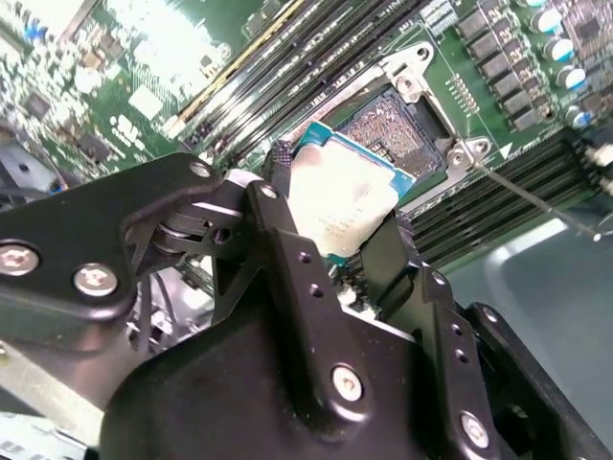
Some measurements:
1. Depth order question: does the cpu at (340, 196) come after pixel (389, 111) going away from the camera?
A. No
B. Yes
A.
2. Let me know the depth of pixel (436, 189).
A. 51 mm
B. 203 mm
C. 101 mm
B.
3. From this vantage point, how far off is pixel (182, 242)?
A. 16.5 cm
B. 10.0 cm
B.
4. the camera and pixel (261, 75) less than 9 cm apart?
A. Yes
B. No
B.
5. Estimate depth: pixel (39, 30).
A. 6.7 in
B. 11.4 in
A.
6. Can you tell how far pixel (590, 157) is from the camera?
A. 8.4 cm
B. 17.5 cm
B.
